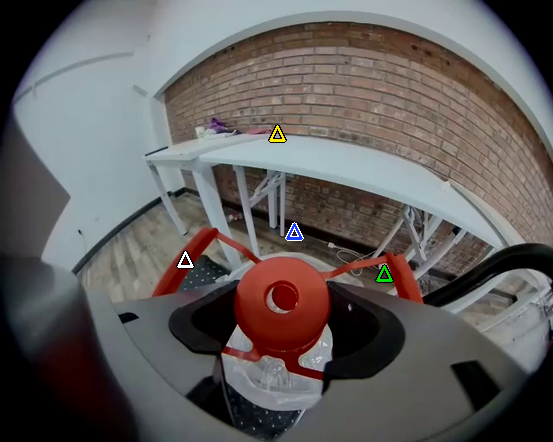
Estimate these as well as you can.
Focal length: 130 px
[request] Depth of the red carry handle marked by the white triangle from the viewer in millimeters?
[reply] 97
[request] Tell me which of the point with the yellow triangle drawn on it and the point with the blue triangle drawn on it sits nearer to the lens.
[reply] point with the yellow triangle drawn on it
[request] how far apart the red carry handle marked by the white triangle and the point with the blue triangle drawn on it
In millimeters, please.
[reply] 1048
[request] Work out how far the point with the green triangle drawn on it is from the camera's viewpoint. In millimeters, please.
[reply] 800
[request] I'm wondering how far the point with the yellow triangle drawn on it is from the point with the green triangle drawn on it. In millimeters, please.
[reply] 1226
